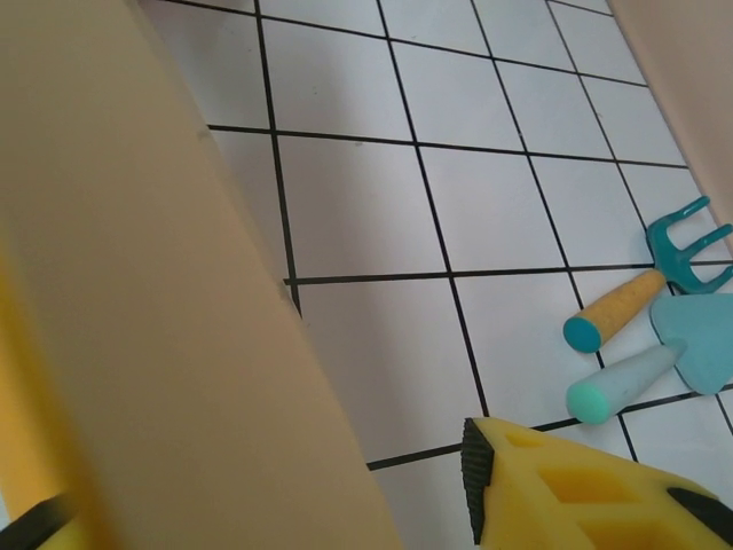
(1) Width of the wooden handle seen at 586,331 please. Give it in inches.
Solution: 0.8
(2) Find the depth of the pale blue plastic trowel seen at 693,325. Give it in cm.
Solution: 32.7
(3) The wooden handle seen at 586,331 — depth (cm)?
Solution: 28.2
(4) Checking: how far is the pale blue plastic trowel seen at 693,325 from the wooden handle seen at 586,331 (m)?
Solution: 0.110
